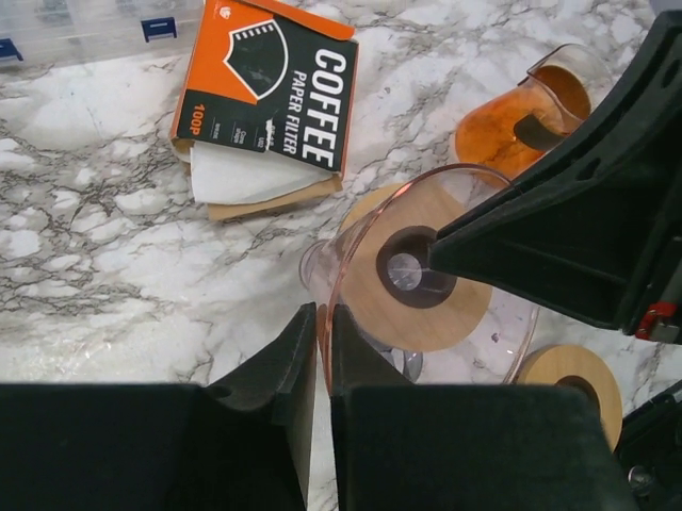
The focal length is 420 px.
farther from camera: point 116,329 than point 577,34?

no

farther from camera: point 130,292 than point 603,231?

yes

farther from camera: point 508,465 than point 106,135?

no

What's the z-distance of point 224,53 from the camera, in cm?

33.3

